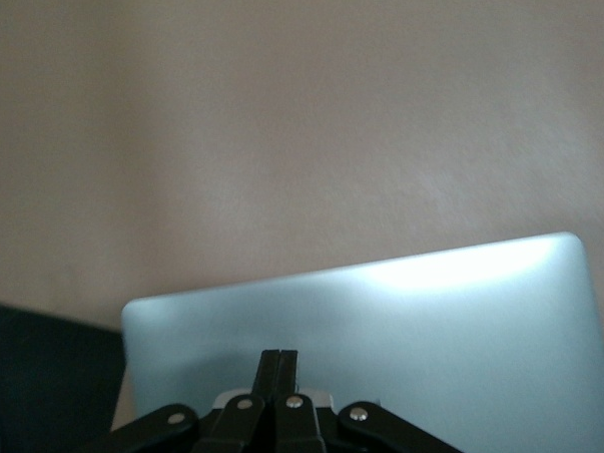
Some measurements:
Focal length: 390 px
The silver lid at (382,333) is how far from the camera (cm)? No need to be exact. about 25 centimeters
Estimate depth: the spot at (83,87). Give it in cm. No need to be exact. about 28 centimeters
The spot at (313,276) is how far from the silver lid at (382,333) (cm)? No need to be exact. about 6 centimeters
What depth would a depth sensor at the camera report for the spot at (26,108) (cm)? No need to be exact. about 28 centimeters
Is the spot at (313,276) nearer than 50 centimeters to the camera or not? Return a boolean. true
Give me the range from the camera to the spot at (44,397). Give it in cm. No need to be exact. about 27 centimeters
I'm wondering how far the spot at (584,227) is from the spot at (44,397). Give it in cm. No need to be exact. about 38 centimeters
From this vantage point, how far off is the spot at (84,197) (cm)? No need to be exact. about 28 centimeters
